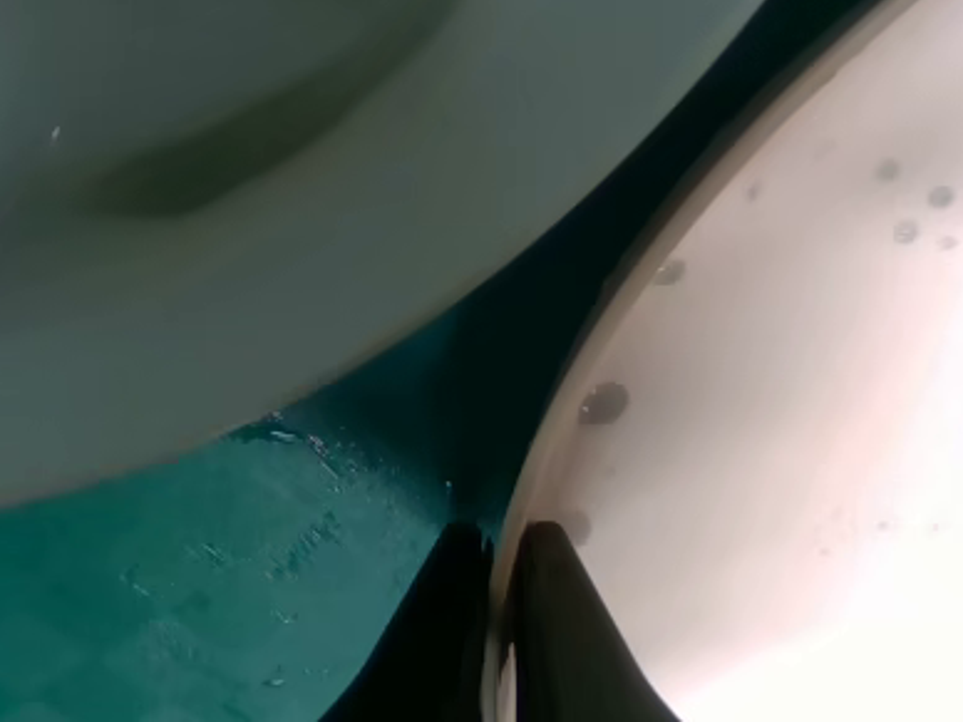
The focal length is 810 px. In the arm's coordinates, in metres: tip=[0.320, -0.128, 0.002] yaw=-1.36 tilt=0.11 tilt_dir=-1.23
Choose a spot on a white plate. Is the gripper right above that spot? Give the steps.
White plate: pixel (907, 470)
Where the gripper would land: (485, 519)
Gap right in the image ≈ 0.056 m
Gap up in the image ≈ 0.003 m
Image right, in the arm's axes = (cos(yaw), sin(yaw)) = (cos(-1.36), sin(-1.36)) = (0.209, -0.978)
Image up, in the arm's axes = (-sin(yaw), cos(yaw)) = (0.978, 0.209)
Move = gap right * image right + gap up * image up = 0.056 * (0.209, -0.978) + 0.003 * (0.978, 0.209) = (0.015, -0.054) m
Goal = tip + move = (0.320, -0.128) + (0.015, -0.054) = (0.335, -0.182) m
Length of the move = sqrt(0.015^2 + (-0.054)^2) = 0.056 m
Lined up (within 0.02 m)? 0.056 >= 0.02, so no
